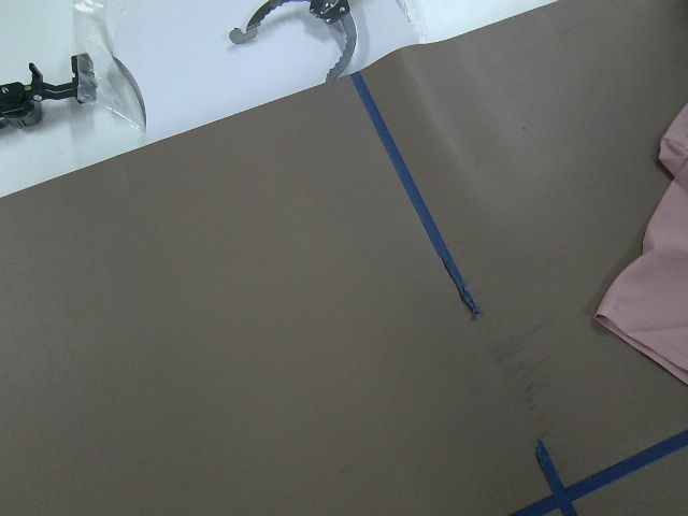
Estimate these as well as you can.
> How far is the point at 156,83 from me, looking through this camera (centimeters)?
55.7 centimeters.
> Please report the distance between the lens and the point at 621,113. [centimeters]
46.5 centimeters.
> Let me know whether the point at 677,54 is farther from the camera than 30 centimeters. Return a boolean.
True
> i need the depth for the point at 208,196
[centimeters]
44.2 centimeters.
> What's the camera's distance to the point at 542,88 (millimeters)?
473 millimeters.
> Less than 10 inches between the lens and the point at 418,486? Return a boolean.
False
